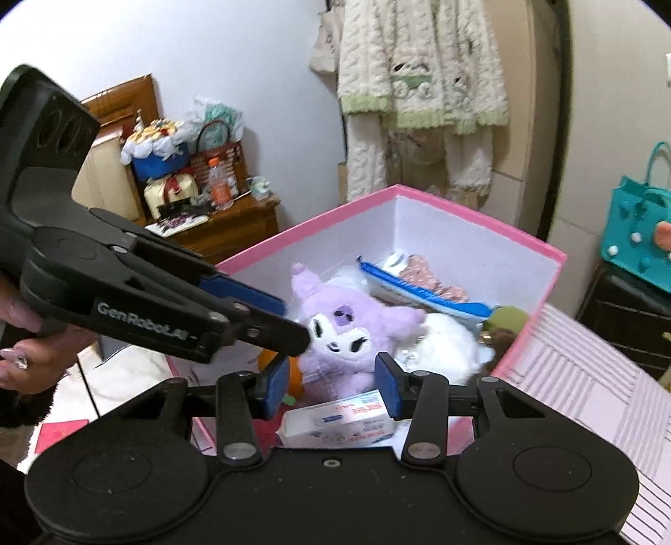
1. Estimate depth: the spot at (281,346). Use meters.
0.150 m.
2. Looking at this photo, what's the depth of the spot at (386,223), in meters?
Depth: 0.355 m.
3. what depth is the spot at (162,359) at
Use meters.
The camera is 0.622 m from the spot at (162,359).
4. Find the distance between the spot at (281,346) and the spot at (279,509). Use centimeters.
11.0 cm or so.
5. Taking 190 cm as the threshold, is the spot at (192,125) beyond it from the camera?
No
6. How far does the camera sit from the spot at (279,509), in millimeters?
Roughly 42 mm from the viewpoint.
